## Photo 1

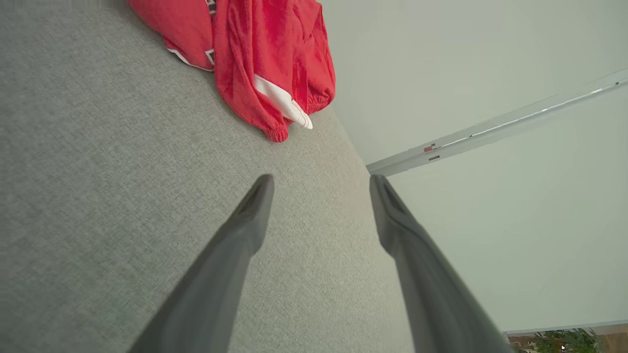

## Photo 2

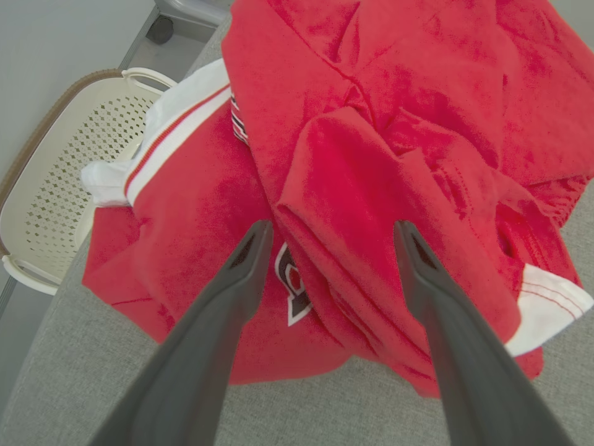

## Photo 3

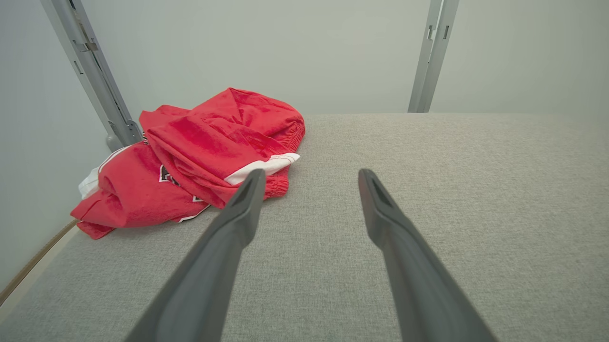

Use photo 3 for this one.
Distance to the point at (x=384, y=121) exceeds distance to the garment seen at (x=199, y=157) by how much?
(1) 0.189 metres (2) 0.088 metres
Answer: 1
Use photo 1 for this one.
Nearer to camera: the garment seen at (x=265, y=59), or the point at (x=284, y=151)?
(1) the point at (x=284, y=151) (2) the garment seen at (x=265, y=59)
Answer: 2
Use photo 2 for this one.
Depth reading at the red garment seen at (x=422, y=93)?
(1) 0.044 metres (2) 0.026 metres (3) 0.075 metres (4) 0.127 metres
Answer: 4
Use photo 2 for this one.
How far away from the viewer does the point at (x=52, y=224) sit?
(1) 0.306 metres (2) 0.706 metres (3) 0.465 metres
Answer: 3
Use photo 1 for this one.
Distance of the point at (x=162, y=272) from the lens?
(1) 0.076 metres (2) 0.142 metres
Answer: 2
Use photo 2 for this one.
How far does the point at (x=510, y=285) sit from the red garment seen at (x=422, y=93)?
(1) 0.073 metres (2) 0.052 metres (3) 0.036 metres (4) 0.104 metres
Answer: 4
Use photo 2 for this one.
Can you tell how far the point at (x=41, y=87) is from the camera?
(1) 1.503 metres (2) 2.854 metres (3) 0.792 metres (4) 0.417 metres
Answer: 4
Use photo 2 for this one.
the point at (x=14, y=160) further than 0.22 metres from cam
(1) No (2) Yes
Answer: 2
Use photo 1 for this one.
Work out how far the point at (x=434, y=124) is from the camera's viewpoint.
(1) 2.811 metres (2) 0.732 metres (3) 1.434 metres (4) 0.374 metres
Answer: 2
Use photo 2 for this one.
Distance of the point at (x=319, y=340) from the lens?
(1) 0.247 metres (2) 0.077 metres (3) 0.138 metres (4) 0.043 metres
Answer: 3
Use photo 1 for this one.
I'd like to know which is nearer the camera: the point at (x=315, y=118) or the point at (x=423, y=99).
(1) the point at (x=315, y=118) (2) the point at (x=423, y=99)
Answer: 1
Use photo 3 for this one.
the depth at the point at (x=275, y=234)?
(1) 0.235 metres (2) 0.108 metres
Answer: 1
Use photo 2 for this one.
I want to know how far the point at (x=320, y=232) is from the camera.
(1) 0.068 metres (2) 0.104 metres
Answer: 2
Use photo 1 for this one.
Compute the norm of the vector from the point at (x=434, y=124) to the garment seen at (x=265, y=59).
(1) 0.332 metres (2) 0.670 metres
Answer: 2
